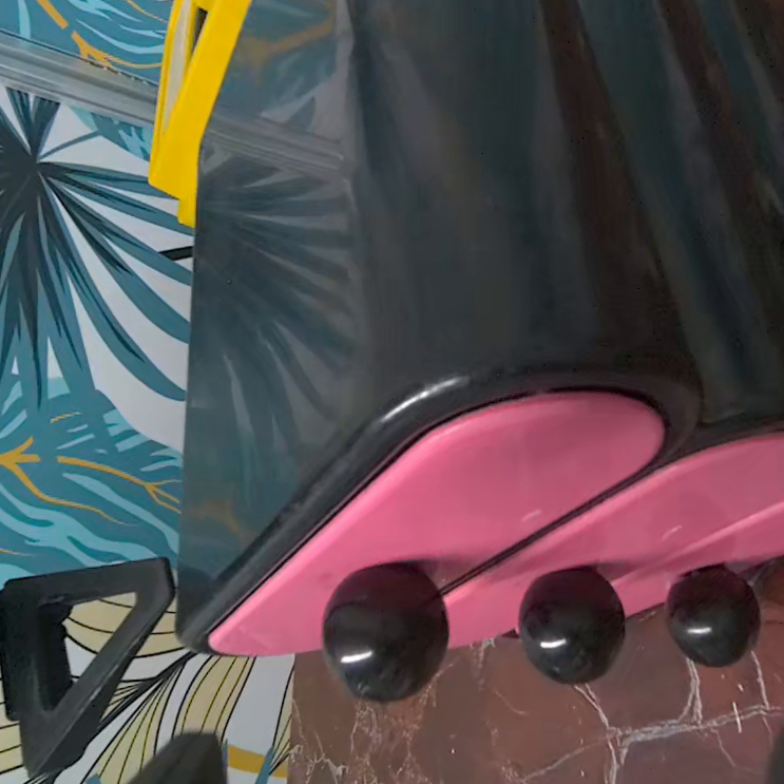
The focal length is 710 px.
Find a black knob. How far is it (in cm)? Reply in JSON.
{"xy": [385, 612], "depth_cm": 15.6}
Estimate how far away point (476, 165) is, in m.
0.130
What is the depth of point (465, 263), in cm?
12.3
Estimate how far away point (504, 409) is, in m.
0.115
